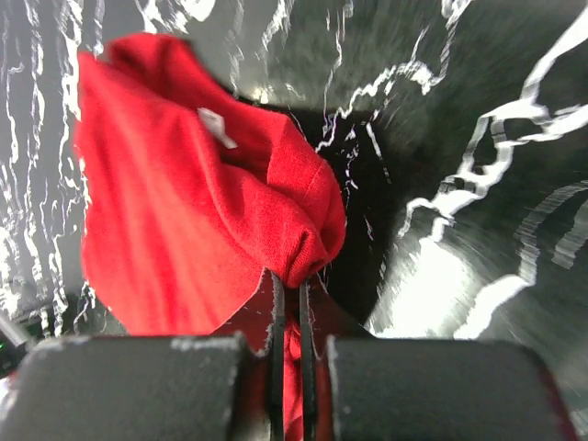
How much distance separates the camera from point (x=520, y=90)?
14.7 cm
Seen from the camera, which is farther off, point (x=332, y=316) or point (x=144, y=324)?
point (x=144, y=324)
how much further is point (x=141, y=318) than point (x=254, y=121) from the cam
5.5 cm
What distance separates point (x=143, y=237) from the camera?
23.5 cm
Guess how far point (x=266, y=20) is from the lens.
19.7 cm
